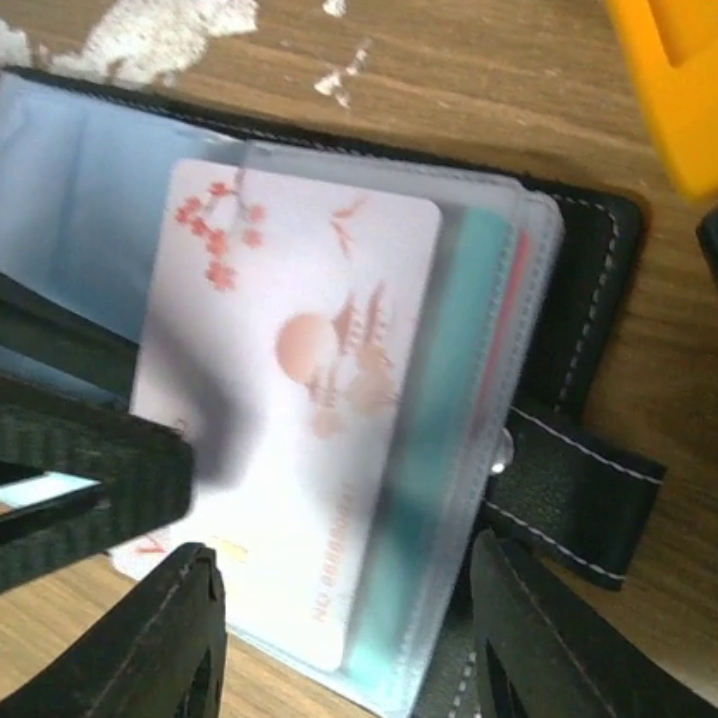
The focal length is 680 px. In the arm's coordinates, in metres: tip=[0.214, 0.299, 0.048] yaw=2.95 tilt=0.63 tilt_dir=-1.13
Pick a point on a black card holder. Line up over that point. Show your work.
Black card holder: at (551, 500)
Where the gripper would land: (398, 545)
Gap right in the image ≈ 0.025 m
Gap up in the image ≈ 0.009 m
Image right, in the arm's axes = (cos(yaw), sin(yaw)) = (cos(2.95), sin(2.95)) = (-0.982, 0.190)
Image up, in the arm's axes = (-sin(yaw), cos(yaw)) = (-0.190, -0.982)
Move = gap right · image right + gap up · image up = 0.025 · (-0.982, 0.190) + 0.009 · (-0.190, -0.982) = (-0.026, -0.004) m
Target = tip + move = (0.214, 0.299) + (-0.026, -0.004) = (0.188, 0.295) m
Length of the move = √((-0.026)² + (-0.004)²) = 0.026 m
Lined up before moving (within 0.02 m)? 0.026 ≥ 0.02, so no
